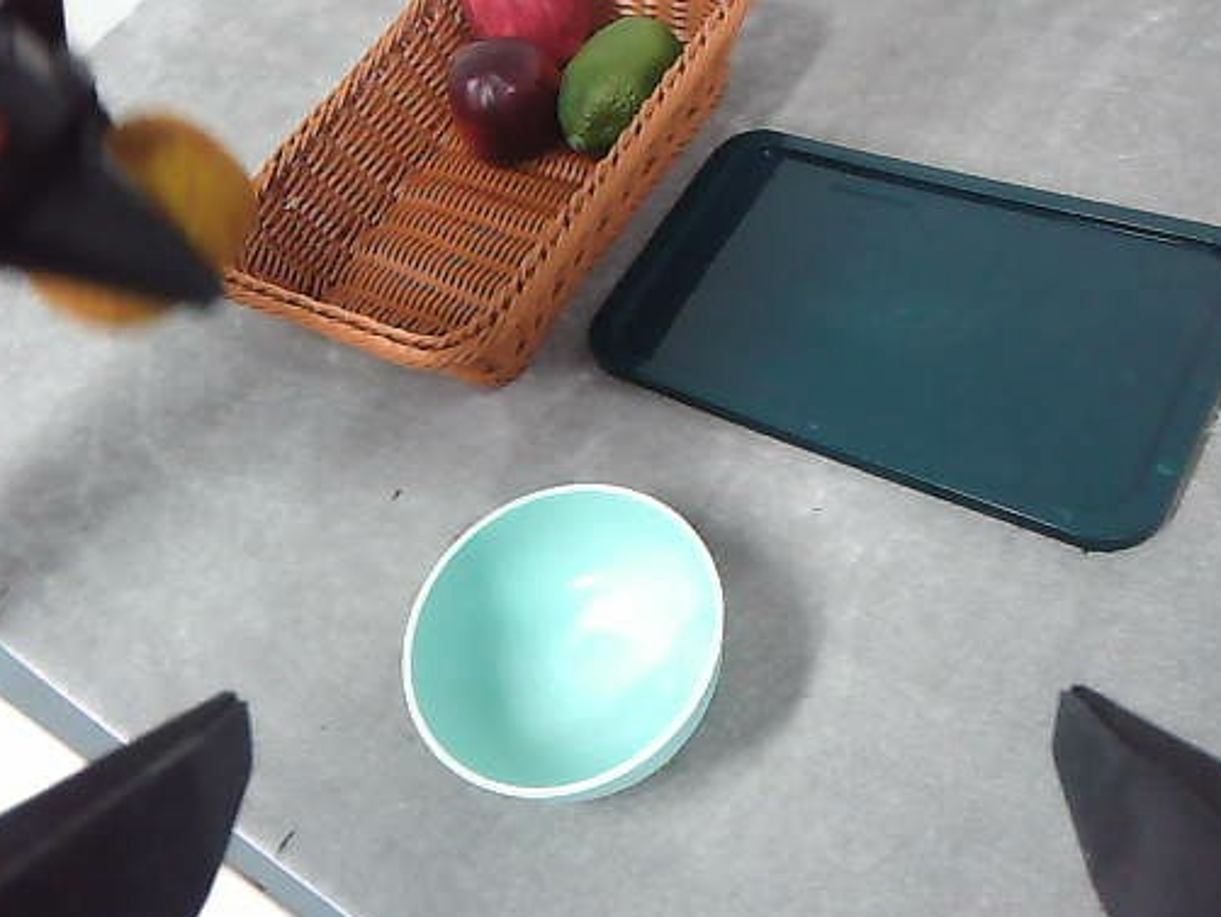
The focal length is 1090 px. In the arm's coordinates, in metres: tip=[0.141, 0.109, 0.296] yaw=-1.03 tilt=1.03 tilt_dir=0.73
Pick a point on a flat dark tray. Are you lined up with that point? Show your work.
Flat dark tray: pixel (937, 329)
Spot straight below the gripper: below the image
Gap right in the image ~ 0.049 m
Gap up in the image ~ 0.284 m
Image right, in the arm's axes = (cos(yaw), sin(yaw)) = (cos(-1.03), sin(-1.03)) = (0.515, -0.857)
Image up, in the arm's axes = (-sin(yaw), cos(yaw)) = (0.857, 0.515)
Move = gap right * image right + gap up * image up = 0.049 * (0.515, -0.857) + 0.284 * (0.857, 0.515) = (0.269, 0.104) m
Target = tip + move = (0.141, 0.109) + (0.269, 0.104) = (0.410, 0.213) m
Length of the move = sqrt(0.269**2 + 0.104**2) = 0.288 m
Lined up (within 0.02 m)? 0.288 >= 0.02, so no
